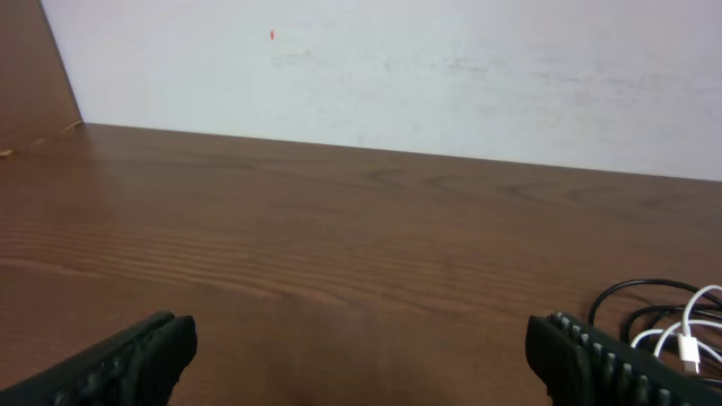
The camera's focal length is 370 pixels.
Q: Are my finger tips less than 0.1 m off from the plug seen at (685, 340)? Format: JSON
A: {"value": false}
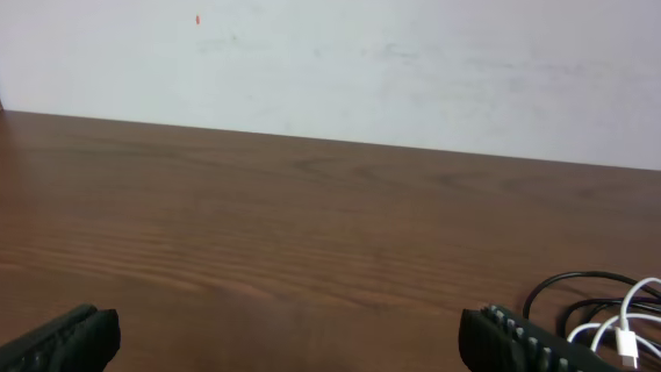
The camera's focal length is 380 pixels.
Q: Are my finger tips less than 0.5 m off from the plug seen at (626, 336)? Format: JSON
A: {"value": true}
